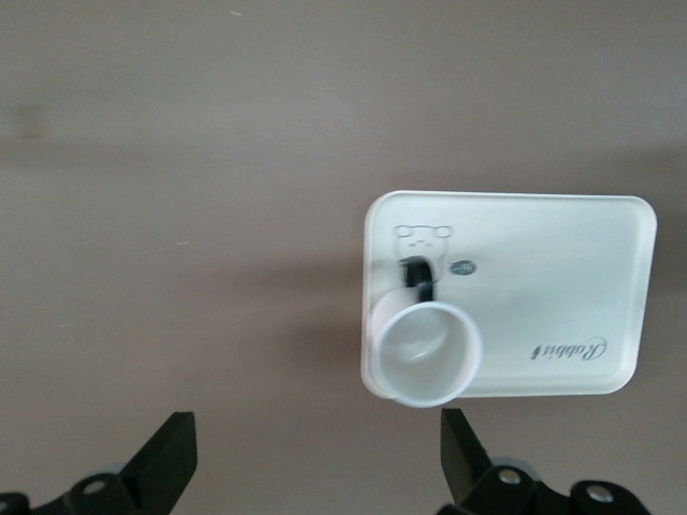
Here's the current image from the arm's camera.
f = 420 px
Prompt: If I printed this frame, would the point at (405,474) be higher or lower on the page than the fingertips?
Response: Lower

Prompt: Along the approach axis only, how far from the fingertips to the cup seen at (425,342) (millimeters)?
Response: 282 mm

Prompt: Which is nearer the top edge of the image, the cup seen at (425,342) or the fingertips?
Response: The cup seen at (425,342)

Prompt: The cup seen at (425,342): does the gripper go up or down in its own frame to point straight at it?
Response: Down

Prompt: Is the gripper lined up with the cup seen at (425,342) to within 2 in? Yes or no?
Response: No

